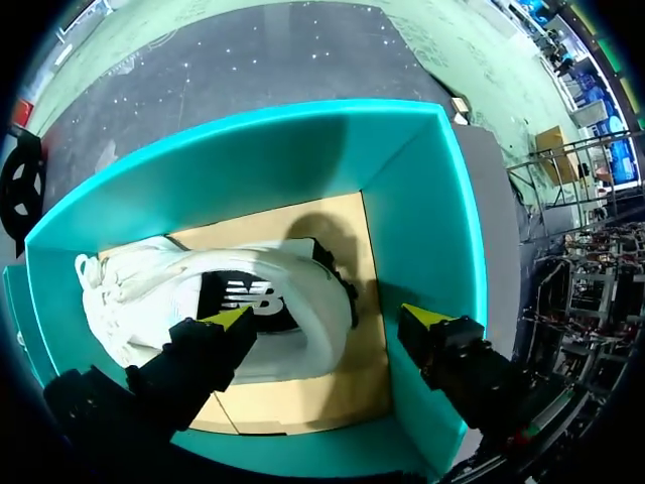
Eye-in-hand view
Query: Range to pixel (347, 192)? Use millimeters. Just the number.
Result: 194
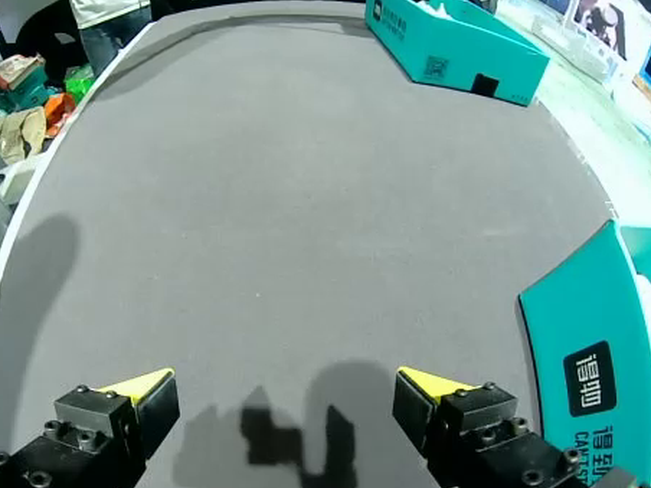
Query: Range to pixel (173, 487)? Use millimeters. Just the number.
Result: 157
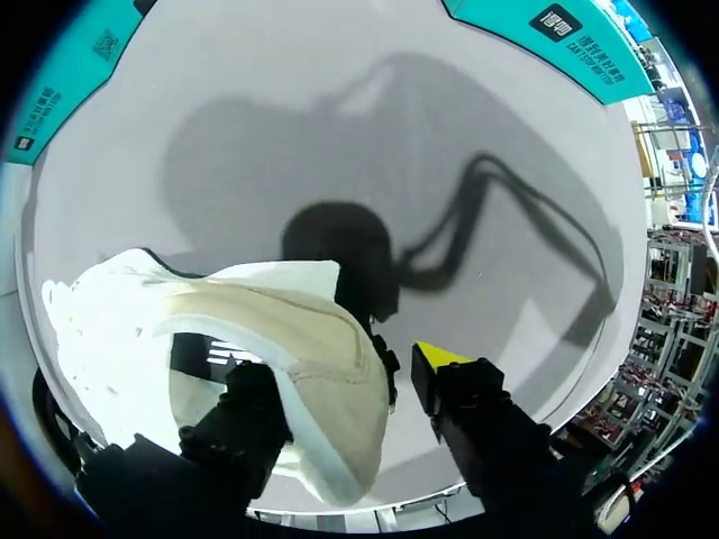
Query: Range to pixel (331, 168)? Use millimeters. Just the number.
Result: 144
